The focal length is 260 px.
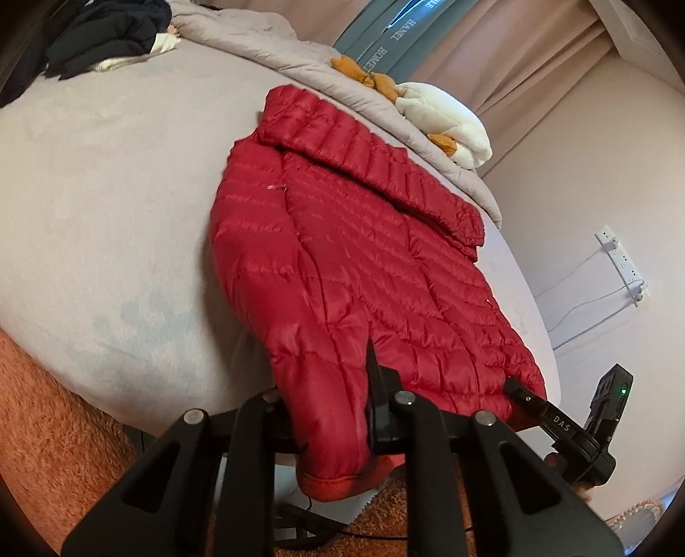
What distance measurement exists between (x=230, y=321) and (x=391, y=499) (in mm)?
299

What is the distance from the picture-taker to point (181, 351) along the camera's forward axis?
0.128m

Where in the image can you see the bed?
(107,205)

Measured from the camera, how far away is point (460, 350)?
8.55 inches

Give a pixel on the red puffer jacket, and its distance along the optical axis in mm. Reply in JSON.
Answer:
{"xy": [364, 266], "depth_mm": 218}

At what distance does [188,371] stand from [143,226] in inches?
4.35

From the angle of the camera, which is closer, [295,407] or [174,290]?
[295,407]

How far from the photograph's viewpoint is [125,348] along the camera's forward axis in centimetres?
10.6

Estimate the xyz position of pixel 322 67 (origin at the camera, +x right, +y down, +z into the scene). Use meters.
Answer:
(-0.062, -0.657, 0.613)

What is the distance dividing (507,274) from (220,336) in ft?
2.356

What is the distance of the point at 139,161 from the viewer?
170mm

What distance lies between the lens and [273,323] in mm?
98

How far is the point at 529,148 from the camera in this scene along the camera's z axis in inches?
48.79

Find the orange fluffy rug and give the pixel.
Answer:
(51, 406)

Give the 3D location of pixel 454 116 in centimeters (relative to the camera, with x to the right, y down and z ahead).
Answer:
(42.0, -61.5, 78.0)

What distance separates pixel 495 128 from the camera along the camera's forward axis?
1.283 m

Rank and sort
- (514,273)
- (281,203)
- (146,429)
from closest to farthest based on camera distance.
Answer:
(146,429) < (281,203) < (514,273)

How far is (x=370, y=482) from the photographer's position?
0.075 metres

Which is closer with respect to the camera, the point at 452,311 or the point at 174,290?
the point at 174,290

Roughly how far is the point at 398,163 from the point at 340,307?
0.313 m
